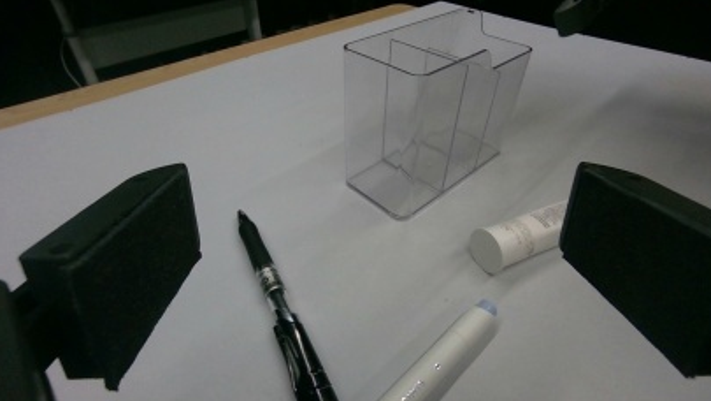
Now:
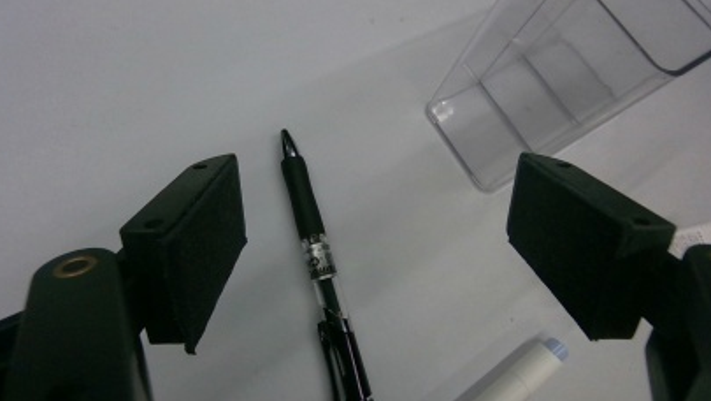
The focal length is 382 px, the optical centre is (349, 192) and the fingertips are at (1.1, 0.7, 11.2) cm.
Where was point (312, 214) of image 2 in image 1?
[262, 251]
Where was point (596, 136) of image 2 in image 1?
[484, 171]
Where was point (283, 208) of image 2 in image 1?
[242, 259]
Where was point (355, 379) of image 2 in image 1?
[303, 355]
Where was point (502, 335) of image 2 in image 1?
[440, 312]
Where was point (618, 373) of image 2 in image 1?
[546, 320]
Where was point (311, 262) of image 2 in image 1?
[263, 282]
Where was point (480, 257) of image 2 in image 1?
[408, 262]
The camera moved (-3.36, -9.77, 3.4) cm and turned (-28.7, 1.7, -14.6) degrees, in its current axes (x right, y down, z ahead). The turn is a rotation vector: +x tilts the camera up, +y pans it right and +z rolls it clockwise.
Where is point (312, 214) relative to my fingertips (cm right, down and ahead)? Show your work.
Match in image 1: (262, 251)
Lens distortion: small
Without the rotation = (262, 251) rotated by (28.7, -1.7, 14.6) degrees = (257, 27)
Parallax in y = 27 − 214 = -187 px
Pixels from centre = 27 − 192 = -165 px
Depth = (focal length × move down − pixels from centre × move ahead) / parallax = (382 × (-9.77) − (-165) × 3.4) / (-187) = (-3732.14 − (-561)) / (-187) = -3171.14 / (-187) = 17.0 cm
Right of the camera = (x − centre x) × depth / focal length = (312 − 349) × 17.0 / 382 = -1.6 cm
Down from the camera = (y − centre y) × depth / focal length = (214 − 192) × 17.0 / 382 = 1.0 cm
From the fingertips = (right, down, depth) − fingertips = (-1.6, 1.0, 17.0) − (1.1, 0.7, 11.2) = (-2.7, 0.3, 5.8) cm
Is that point where the fingertips would close? no
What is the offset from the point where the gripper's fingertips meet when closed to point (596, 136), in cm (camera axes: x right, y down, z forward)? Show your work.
Match in image 1: (484, 171)
Lens distortion: small
Without the rotation = (484, 171) rotated by (28.7, -1.7, 14.6) degrees = (518, 1)
Parallax in y = 1 − 136 = -135 px
Pixels from centre = 1 − 192 = -191 px
Depth = (focal length × move down − pixels from centre × move ahead) / parallax = (382 × (-9.77) − (-191) × 3.4) / (-135) = (-3732.14 − (-649.4)) / (-135) = -3082.74 / (-135) = 22.8 cm
Right of the camera ≈ 14.9 cm
Down from the camera ≈ -3.4 cm
From the fingertips = (right, down, depth) − fingertips = (14.9, -3.4, 22.8) − (1.1, 0.7, 11.2) = (13.8, -4.1, 11.6) cm
Is that point where the fingertips would close? no
